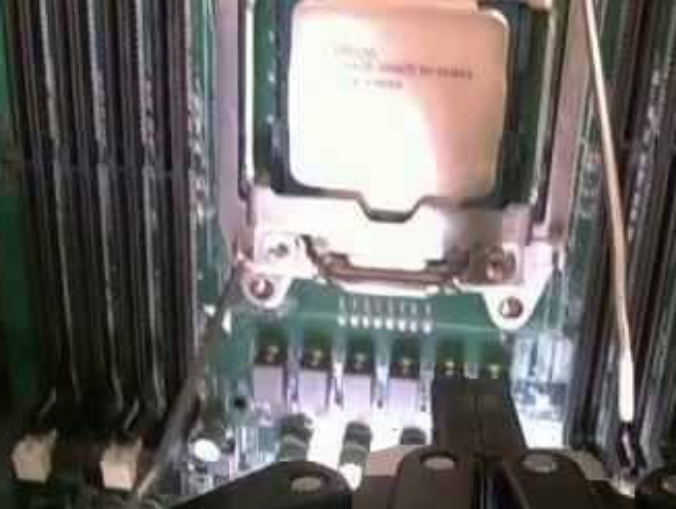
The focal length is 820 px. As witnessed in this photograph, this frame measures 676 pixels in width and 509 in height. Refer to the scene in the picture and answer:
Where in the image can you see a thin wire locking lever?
(612, 183)

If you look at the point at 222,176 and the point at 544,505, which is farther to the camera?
the point at 222,176

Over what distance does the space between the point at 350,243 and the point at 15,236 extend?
0.256 feet

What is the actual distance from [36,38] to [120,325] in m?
0.066

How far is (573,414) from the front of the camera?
0.187 meters

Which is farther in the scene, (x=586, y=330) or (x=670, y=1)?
(x=586, y=330)

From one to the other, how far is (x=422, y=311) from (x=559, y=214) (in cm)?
3.8

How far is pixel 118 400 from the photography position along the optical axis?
202 millimetres

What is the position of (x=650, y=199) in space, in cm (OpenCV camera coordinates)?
(6.5, -1.1, 16.4)

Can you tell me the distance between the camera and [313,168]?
0.544 feet

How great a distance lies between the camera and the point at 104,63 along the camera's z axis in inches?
6.61

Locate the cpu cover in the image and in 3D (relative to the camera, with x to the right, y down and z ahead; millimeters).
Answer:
(236, 83), at (-20, -35, 164)

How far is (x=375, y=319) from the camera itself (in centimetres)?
18.7

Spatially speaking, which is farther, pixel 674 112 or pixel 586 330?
pixel 586 330

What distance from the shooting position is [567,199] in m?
0.167

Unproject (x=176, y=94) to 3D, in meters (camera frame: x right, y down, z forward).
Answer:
(-0.033, -0.033, 0.169)

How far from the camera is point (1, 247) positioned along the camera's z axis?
0.193m

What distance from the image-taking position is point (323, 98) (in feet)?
0.523

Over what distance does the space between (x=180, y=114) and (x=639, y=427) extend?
124 millimetres
